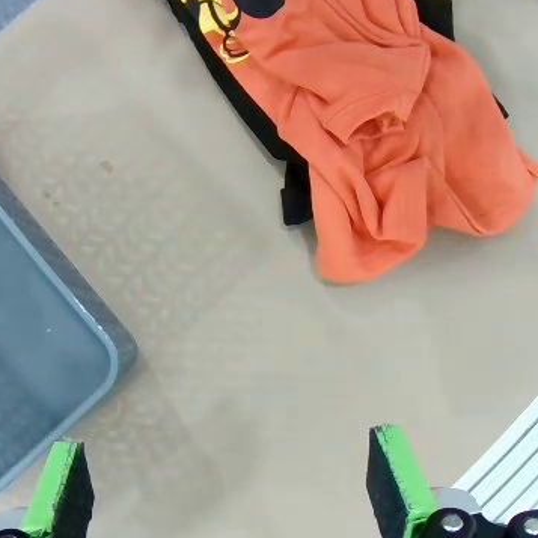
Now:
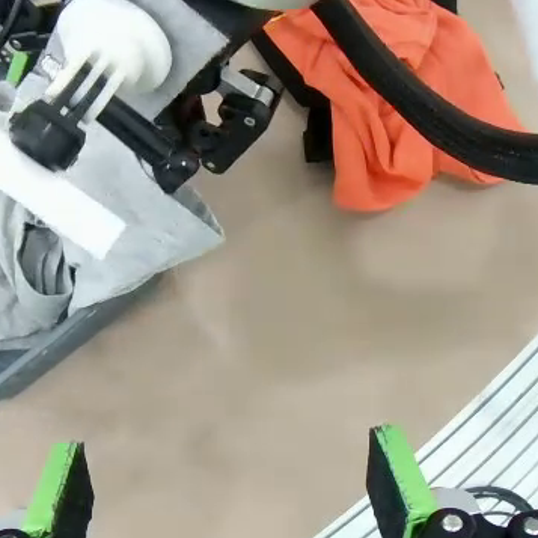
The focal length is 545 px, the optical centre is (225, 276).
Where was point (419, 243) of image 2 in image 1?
[414, 305]
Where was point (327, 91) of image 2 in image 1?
[304, 147]
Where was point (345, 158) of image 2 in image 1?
[328, 224]
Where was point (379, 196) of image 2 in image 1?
[367, 264]
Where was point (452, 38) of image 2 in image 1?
[449, 71]
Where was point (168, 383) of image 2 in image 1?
[150, 471]
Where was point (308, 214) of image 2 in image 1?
[290, 283]
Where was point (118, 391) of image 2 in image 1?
[101, 479]
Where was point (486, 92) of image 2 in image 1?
[488, 131]
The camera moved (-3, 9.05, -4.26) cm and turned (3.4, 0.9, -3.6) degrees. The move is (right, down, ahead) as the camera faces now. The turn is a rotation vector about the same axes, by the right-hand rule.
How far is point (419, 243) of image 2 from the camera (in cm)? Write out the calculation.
Match in image 1: (414, 305)
Lens distortion: too large to triangulate
Depth by eye: about 48.1 cm
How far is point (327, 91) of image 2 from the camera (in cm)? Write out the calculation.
Match in image 1: (304, 147)
Lens distortion: too large to triangulate
Depth by eye: about 43.9 cm
